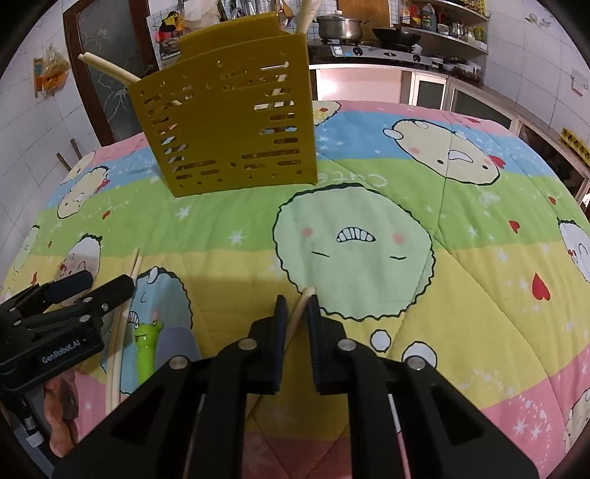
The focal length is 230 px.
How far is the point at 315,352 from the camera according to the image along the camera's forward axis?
7.9 centimetres

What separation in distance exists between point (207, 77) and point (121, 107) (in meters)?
1.64

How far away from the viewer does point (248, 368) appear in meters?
0.07

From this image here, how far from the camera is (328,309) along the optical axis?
0.404 feet

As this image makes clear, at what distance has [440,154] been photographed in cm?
20.7

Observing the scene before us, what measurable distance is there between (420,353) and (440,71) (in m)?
1.64

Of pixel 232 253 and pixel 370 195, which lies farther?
pixel 370 195

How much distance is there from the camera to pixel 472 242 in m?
0.14

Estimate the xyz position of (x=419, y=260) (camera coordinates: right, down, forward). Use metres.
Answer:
(0.082, 0.012, 0.135)

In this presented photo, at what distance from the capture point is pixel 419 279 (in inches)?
5.00

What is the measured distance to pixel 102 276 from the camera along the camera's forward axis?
15.4cm

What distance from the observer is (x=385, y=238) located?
0.486ft

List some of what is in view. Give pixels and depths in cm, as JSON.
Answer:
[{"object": "green frog-handled utensil", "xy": [148, 343], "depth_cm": 10.9}, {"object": "single chopstick", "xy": [301, 307], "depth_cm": 12.4}, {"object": "yellow slotted utensil holder", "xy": [228, 122], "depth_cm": 15.6}, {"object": "stove", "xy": [382, 56], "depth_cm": 82.7}]

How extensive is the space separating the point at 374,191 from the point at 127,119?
174.4 centimetres

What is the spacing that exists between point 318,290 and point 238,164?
0.417ft

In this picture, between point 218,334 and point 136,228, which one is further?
point 136,228

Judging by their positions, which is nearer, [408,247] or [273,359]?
[273,359]

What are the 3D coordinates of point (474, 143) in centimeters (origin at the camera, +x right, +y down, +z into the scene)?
(25.0, -13.7, 22.1)
